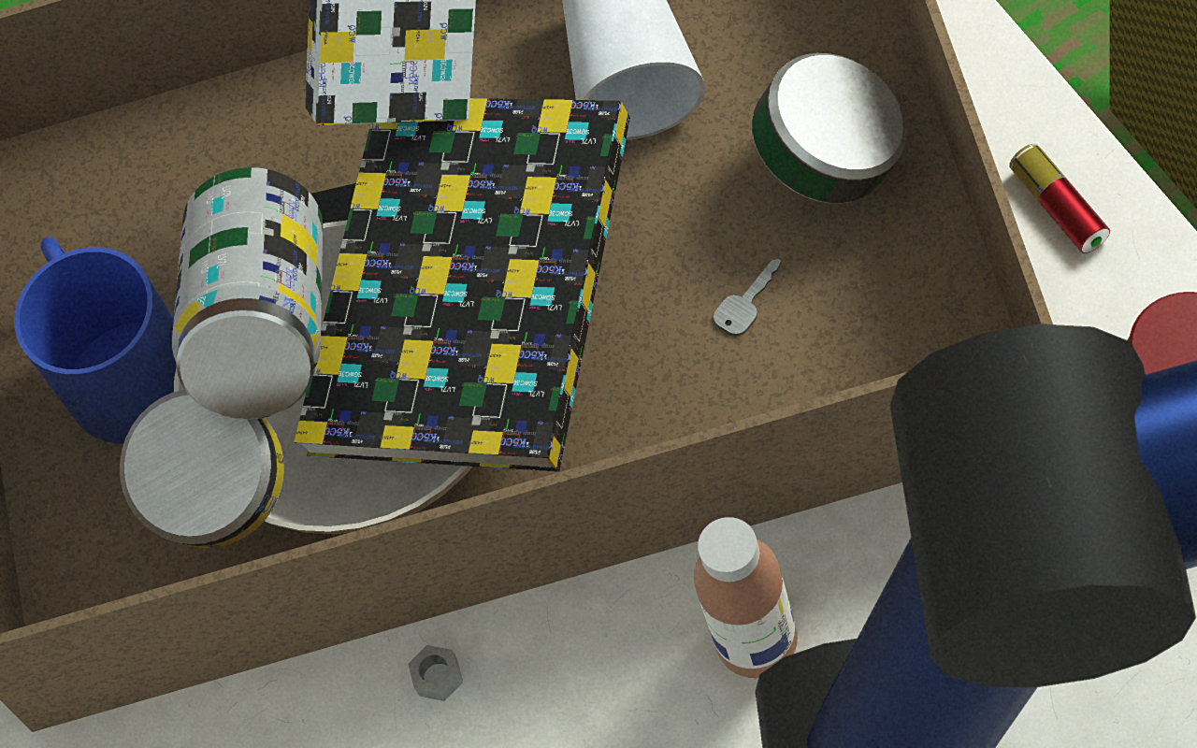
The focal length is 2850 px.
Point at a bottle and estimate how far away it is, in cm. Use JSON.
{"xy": [743, 597], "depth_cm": 145.9}
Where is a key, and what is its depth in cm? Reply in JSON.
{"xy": [743, 305], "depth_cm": 164.6}
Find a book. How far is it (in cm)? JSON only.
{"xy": [467, 286], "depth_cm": 158.1}
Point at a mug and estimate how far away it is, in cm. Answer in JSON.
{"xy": [92, 329], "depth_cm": 169.6}
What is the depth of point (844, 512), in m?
1.58
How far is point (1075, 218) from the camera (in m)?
1.62
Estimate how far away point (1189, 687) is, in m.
1.51
